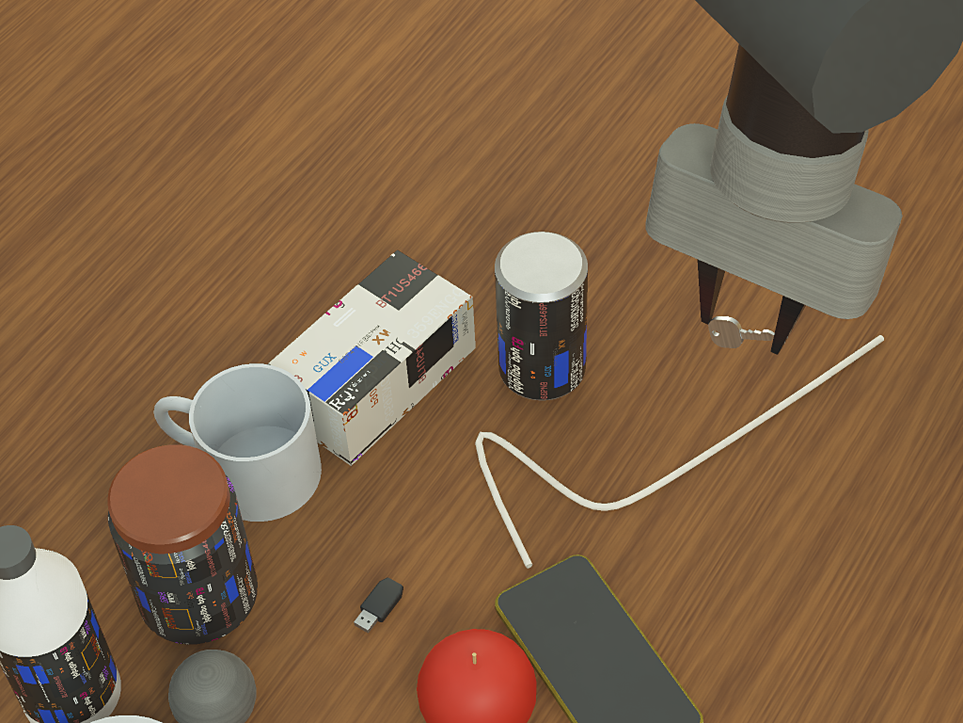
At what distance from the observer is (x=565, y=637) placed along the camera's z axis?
120.1 centimetres

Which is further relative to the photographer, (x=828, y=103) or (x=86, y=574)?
(x=86, y=574)

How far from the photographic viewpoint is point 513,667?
1125 millimetres

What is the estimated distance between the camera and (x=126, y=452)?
131.8 centimetres

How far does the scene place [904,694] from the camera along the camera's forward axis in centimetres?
117.6

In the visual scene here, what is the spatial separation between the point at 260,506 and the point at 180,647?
0.374 ft

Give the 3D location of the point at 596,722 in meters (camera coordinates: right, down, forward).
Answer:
(0.075, 0.235, 1.161)

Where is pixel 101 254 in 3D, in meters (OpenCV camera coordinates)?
(-0.307, -0.086, 1.441)

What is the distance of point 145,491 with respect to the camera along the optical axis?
1139 millimetres

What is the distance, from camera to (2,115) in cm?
154.5

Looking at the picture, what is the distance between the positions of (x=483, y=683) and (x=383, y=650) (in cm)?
11.7

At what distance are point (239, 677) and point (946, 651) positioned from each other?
47.0 cm

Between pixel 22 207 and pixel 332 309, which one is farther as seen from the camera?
pixel 22 207

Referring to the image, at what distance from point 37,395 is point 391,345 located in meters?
0.282

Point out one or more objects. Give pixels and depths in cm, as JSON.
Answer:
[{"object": "jar", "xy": [182, 543], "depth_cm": 112.0}, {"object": "box", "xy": [379, 352], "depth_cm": 128.8}]

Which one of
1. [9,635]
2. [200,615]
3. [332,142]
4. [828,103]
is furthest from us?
[332,142]

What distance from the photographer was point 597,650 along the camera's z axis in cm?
119.4

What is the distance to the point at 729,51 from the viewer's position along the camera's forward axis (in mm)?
1564
